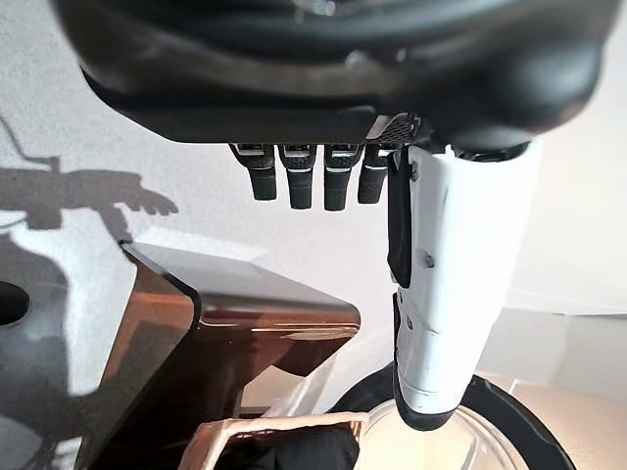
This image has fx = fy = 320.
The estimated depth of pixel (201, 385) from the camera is 0.390 meters.
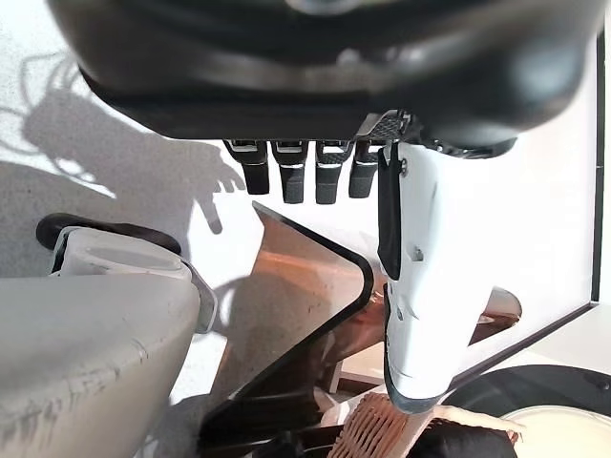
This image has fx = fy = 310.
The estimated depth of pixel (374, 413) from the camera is 0.266 meters.
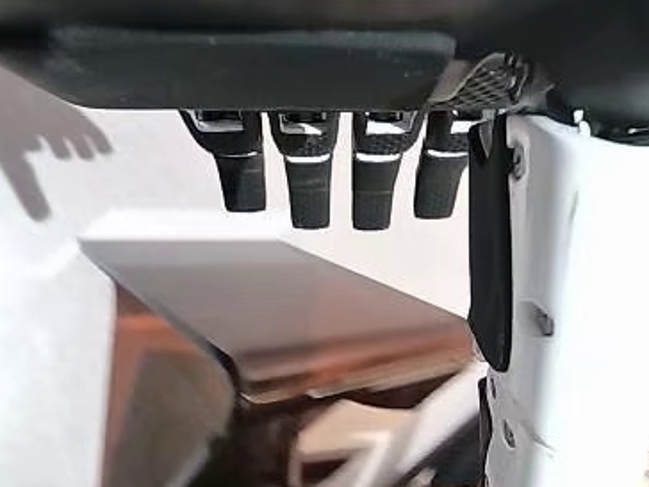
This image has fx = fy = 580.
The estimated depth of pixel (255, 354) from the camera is 0.377 meters.
